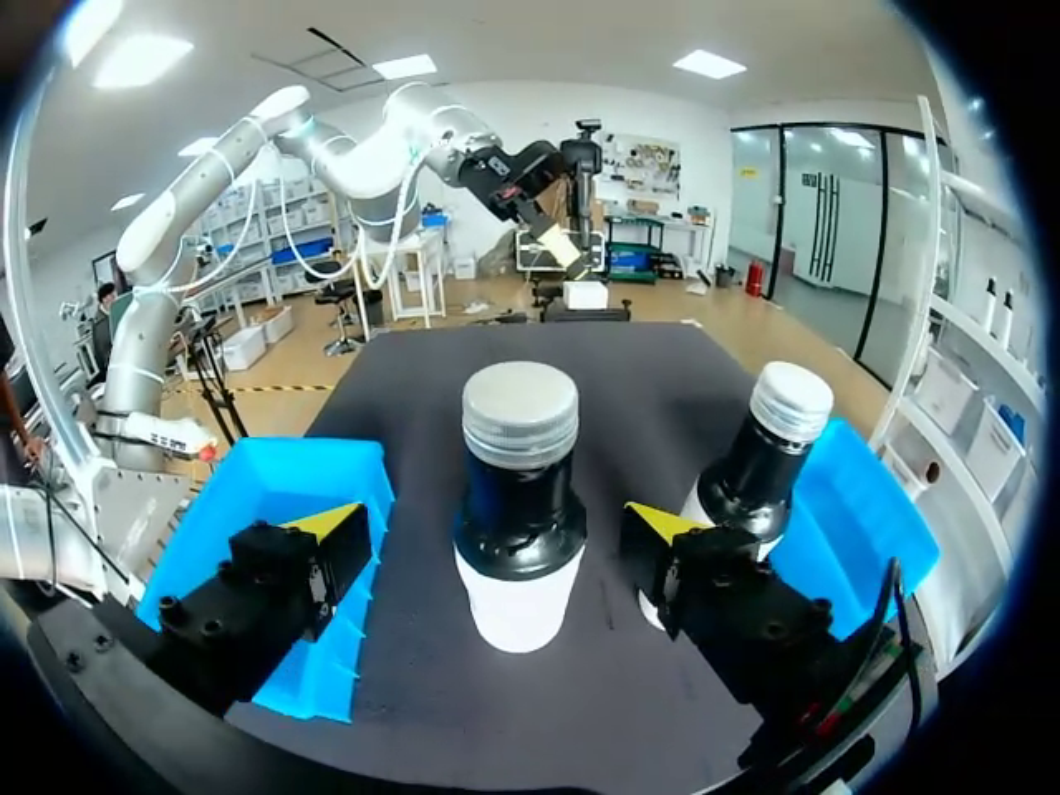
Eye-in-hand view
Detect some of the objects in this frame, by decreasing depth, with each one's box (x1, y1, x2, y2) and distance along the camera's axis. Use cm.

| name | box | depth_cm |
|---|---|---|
| white box | [454, 257, 477, 280] | 378.5 |
| blue plastic bin | [272, 237, 333, 265] | 365.6 |
| white box | [305, 200, 331, 225] | 356.2 |
| red fire extinguisher | [745, 260, 765, 296] | 330.5 |
| white box | [260, 306, 293, 344] | 257.2 |
| white box | [563, 282, 608, 310] | 239.7 |
| black office chair | [306, 260, 363, 356] | 223.1 |
| white box | [222, 326, 267, 371] | 214.9 |
| black and white bottle | [681, 361, 833, 560] | 13.1 |
| black and white bottle | [454, 361, 586, 653] | 12.6 |

